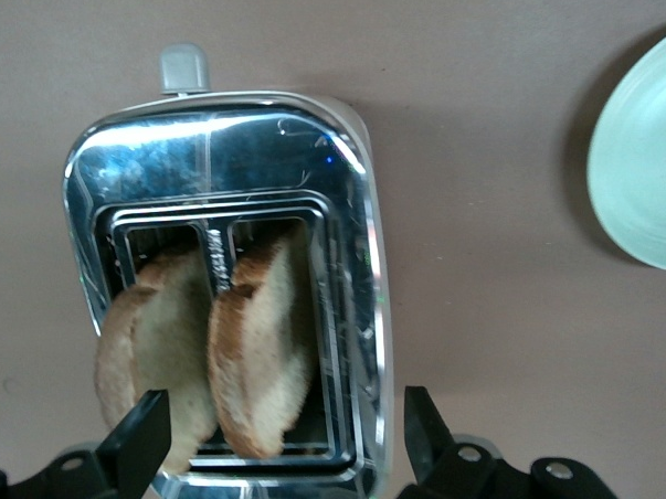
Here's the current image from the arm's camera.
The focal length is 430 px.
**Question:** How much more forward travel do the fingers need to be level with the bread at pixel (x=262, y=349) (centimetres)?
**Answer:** 3.0

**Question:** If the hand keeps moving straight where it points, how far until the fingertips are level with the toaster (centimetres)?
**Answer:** 3.2

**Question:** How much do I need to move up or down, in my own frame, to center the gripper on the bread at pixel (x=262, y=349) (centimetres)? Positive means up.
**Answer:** 1.0

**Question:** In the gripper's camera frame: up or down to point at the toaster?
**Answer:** up

